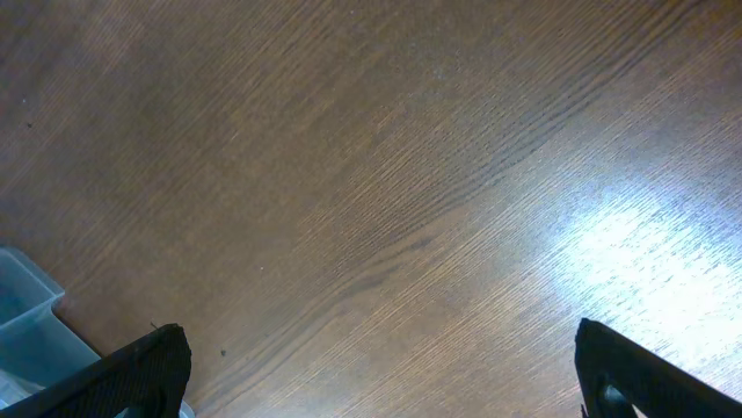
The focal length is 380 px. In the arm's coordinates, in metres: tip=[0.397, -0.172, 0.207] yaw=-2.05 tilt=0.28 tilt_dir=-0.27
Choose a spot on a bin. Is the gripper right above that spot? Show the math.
Bin: pixel (23, 307)
Where the gripper would land: (384, 208)
Offset right in the picture ≈ -0.321 m
Offset up in the picture ≈ -0.094 m
Picture right, in the arm's axes = (cos(yaw), sin(yaw)) = (cos(-2.05), sin(-2.05)) = (-0.461, -0.887)
Picture up, in the arm's axes = (-sin(yaw), cos(yaw)) = (0.887, -0.461)
Move = offset right · picture right + offset up · picture up = -0.321 · (-0.461, -0.887) + (-0.094) · (0.887, -0.461) = (0.065, 0.328) m
Target = tip + move = (0.397, -0.172) + (0.065, 0.328) = (0.462, 0.156) m
Distance to move = √(0.065² + 0.328²) = 0.334 m
Lined up (within 0.02 m)? 0.334 ≥ 0.02, so no
